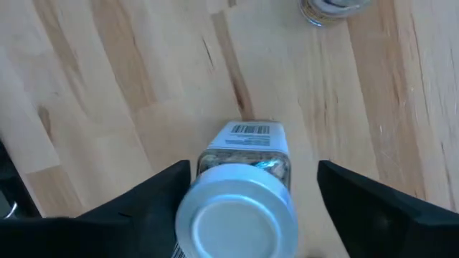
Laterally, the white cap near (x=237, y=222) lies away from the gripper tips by 0.4 inches left.
